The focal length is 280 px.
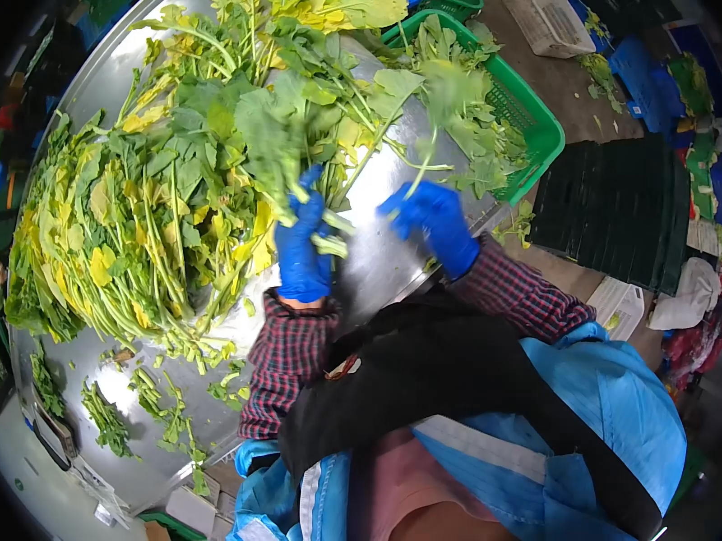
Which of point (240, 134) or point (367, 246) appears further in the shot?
point (367, 246)

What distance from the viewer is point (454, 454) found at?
0.424ft

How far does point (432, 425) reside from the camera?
150mm

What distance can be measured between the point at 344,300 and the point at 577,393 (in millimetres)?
428

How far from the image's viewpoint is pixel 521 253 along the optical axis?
1350 mm

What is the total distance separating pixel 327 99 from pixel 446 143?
0.232 m

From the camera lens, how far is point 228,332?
0.500 metres

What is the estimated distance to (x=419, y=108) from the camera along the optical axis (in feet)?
1.492

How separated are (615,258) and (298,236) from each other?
1.118 m

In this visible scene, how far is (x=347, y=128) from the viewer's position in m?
0.433

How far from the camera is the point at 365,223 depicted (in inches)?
18.80

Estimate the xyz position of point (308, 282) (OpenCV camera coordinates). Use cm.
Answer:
(-5.6, 1.3, 29.8)

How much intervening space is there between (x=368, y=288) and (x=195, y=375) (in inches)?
17.46

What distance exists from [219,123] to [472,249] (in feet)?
1.328

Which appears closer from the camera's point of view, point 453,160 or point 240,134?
point 240,134

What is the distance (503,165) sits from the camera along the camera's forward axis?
2.439 feet

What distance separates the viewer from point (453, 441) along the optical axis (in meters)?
0.135

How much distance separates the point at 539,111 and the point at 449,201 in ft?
2.197

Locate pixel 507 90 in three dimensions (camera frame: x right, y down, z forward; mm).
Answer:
(449, -576, 647)

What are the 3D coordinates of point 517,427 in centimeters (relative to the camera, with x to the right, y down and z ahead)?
(10.1, 10.3, 13.9)
